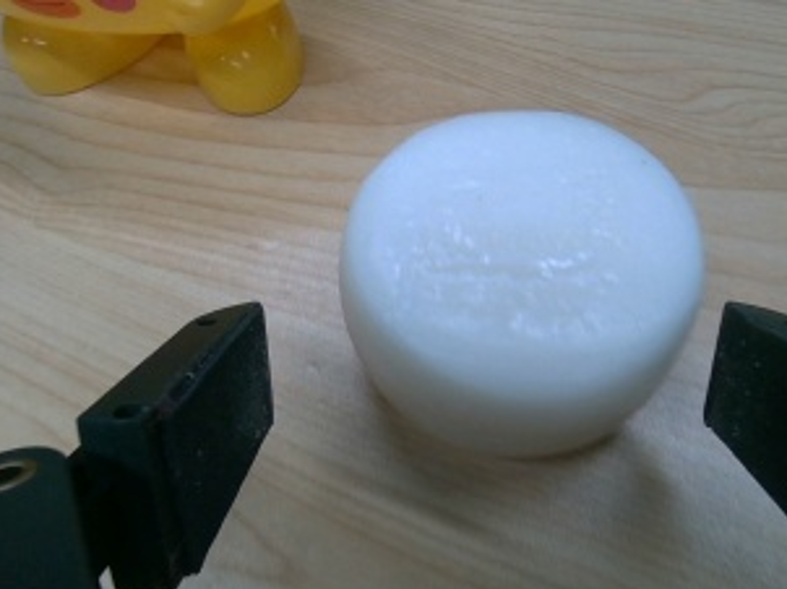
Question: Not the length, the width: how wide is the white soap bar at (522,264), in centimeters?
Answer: Approximately 6.0 cm

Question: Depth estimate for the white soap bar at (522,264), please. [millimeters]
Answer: Approximately 93 mm

